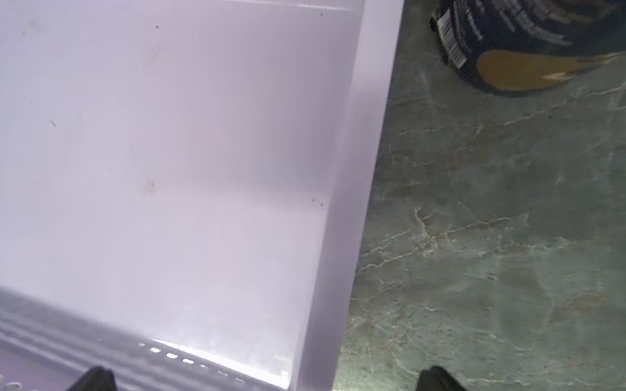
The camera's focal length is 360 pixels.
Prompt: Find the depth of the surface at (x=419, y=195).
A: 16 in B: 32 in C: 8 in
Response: C

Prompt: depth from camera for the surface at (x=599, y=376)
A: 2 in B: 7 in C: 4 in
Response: B

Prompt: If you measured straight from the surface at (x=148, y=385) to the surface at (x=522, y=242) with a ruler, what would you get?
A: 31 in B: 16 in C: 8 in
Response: C

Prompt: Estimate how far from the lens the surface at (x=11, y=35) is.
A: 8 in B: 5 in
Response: A

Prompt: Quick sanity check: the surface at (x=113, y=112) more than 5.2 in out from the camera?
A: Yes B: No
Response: A

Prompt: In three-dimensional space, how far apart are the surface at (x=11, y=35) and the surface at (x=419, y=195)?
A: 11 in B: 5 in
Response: A

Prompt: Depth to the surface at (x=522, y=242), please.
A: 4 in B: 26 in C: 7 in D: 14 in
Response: C

